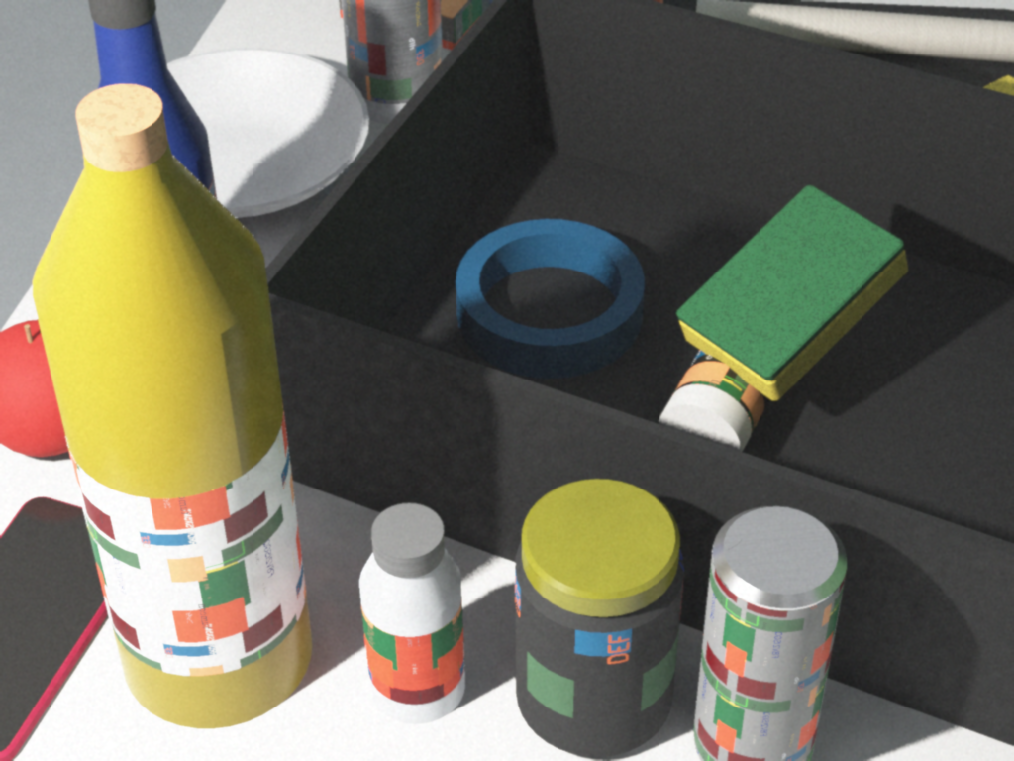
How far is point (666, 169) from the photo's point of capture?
113.6 cm

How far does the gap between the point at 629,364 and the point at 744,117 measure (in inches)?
6.30

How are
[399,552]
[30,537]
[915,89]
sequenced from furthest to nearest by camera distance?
[915,89]
[30,537]
[399,552]

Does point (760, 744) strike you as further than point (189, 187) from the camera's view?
Yes

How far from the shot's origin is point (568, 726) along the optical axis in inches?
33.35

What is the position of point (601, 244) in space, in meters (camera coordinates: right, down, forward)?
(0.051, -0.074, 1.069)

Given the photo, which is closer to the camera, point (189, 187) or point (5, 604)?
point (189, 187)

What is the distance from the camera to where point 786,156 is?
1.091 meters

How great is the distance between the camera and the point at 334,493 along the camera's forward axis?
975 millimetres

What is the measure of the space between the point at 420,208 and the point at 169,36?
142.8 centimetres

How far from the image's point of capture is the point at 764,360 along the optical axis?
3.107ft

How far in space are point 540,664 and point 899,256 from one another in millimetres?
290

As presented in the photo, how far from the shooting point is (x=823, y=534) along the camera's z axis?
2.563 feet

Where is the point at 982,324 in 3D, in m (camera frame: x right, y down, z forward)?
(0.256, -0.030, 1.057)

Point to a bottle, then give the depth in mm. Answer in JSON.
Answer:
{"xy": [413, 617], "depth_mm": 826}

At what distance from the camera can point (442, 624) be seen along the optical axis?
2.743ft

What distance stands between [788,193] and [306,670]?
1.323 feet

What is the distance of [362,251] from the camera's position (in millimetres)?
998
